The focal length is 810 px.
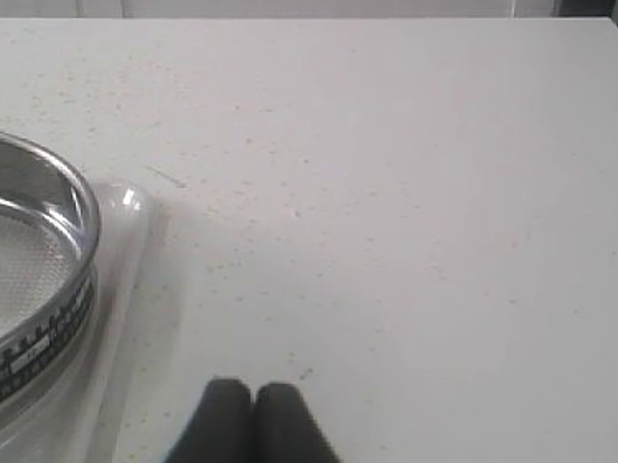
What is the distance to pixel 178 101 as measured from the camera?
59.6 centimetres

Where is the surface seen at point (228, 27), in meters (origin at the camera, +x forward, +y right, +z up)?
(0.718, -0.072, 0.182)

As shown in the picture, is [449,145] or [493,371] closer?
[493,371]

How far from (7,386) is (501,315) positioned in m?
0.230

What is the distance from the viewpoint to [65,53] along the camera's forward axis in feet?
2.199

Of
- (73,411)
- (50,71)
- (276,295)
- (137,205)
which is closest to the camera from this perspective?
(73,411)

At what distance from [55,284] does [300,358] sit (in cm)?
13.3

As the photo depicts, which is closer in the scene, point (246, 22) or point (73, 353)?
point (73, 353)

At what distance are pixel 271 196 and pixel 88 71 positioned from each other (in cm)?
24.2

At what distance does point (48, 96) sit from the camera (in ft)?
1.978

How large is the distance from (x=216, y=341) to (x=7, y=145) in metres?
0.159

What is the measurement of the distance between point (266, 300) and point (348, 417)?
8.5 cm

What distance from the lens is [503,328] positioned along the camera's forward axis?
1.297 feet

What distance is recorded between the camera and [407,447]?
0.337m

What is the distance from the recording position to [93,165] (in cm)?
52.1

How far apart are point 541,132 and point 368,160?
12.1cm

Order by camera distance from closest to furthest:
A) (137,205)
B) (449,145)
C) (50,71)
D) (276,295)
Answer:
(276,295) → (137,205) → (449,145) → (50,71)

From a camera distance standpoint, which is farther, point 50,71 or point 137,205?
point 50,71

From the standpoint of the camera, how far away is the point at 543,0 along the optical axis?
37.57 inches

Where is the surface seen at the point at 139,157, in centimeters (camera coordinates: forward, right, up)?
(52.8, -11.2, 4.9)

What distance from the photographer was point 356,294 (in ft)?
1.365

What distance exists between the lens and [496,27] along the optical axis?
2.314 feet

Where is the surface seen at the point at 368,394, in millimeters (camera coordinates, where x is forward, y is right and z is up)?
(360, 26, -72)
